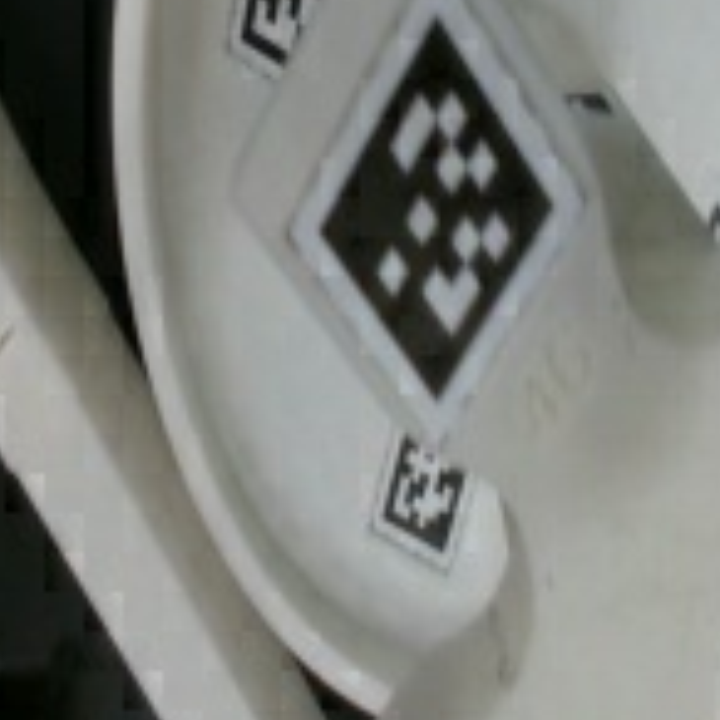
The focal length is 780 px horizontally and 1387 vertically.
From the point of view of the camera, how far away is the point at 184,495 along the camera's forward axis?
0.702 feet

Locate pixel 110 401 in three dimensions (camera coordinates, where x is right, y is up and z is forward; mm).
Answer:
(-64, -6, 202)

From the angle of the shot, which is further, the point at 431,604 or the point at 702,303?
the point at 431,604

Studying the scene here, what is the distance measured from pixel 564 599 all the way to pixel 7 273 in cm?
14.0

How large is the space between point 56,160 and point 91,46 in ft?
0.07

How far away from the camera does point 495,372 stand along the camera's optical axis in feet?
0.31

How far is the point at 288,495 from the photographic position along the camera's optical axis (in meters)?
0.23

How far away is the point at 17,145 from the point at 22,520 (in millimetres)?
66

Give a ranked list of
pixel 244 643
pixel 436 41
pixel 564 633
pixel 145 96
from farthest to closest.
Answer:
pixel 244 643, pixel 145 96, pixel 564 633, pixel 436 41

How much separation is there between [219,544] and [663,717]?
13.4 cm

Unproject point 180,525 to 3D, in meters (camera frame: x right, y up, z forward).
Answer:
(-0.048, -0.025, 0.210)

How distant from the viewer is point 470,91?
0.283 ft

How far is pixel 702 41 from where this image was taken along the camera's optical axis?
7.70 inches

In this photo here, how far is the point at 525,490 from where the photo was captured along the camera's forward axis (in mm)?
99

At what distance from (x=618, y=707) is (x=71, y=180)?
0.16 m

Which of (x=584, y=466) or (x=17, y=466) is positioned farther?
(x=17, y=466)

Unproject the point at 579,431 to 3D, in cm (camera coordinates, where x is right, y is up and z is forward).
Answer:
(2.7, -0.5, 9.7)

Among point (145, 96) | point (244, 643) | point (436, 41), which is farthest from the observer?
point (244, 643)

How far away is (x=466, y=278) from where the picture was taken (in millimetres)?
92

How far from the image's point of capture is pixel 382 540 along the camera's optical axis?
0.760 ft

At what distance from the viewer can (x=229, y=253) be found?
20.8cm

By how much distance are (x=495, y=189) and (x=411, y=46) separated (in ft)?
0.04

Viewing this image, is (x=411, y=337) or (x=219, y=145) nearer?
(x=411, y=337)
